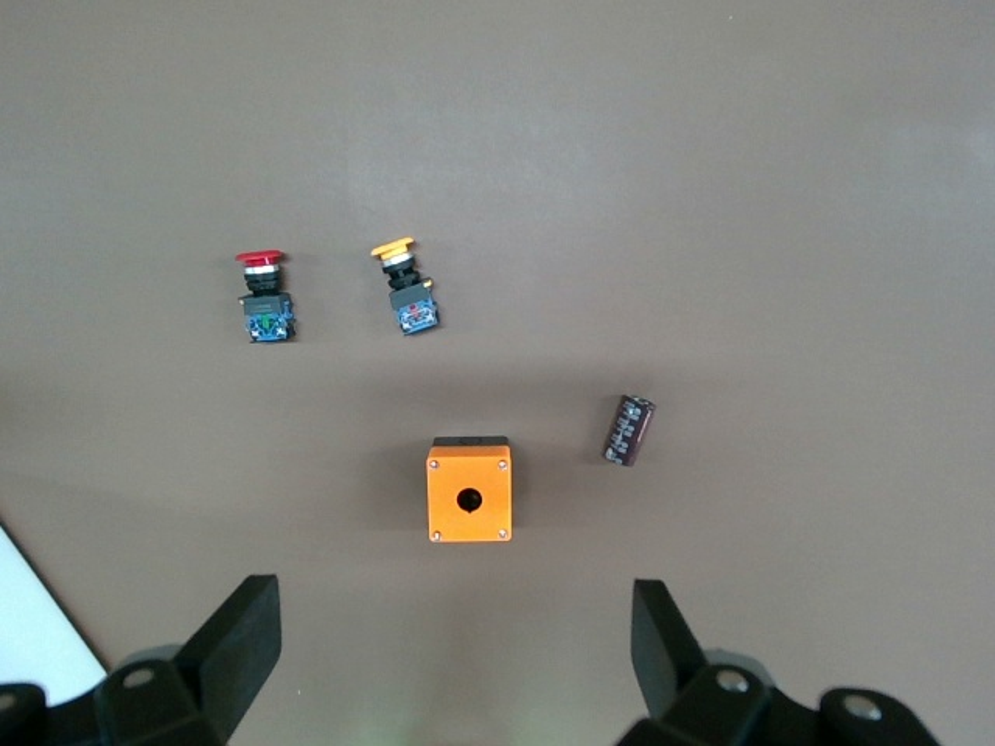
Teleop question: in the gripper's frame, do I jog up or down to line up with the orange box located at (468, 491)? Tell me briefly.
It's down.
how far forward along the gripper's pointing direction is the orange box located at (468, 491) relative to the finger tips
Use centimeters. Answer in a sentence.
To be level with the orange box located at (468, 491), the gripper must still advance 35.9 cm.
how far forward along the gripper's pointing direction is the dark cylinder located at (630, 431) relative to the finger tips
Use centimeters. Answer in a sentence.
To be level with the dark cylinder located at (630, 431), the gripper must still advance 38.1 cm.
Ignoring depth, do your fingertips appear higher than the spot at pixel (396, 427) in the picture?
No.
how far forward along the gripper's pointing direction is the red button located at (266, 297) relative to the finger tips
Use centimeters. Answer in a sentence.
To be level with the red button located at (266, 297), the gripper must still advance 36.8 cm.
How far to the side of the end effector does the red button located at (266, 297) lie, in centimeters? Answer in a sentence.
The side-to-side move that centers the gripper on the red button located at (266, 297) is 18.8 cm to the left.
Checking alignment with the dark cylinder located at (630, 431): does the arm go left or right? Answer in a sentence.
Compared with the jaws, the dark cylinder located at (630, 431) is off to the right.
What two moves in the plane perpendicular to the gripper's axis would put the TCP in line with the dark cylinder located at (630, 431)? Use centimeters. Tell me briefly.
It's 13.2 cm to the right and 3.6 cm down.
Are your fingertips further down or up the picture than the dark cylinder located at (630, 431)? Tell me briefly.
The fingertips are further down in the picture.
